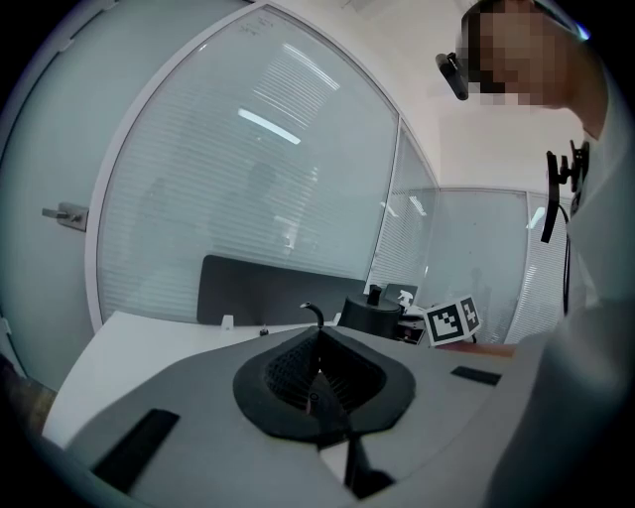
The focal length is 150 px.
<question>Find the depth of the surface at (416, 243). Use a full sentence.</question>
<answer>The distance from the camera to the surface at (416, 243) is 52.7 inches.</answer>
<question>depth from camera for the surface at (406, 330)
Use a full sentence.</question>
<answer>From the look of it, the surface at (406, 330) is 10.2 inches from the camera.</answer>
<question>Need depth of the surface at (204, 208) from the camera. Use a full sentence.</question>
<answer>The surface at (204, 208) has a depth from the camera of 15.3 inches.</answer>
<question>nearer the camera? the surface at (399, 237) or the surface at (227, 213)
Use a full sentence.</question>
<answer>Looking at the surface at (399, 237) and the surface at (227, 213), the camera sits closer to the surface at (227, 213).</answer>
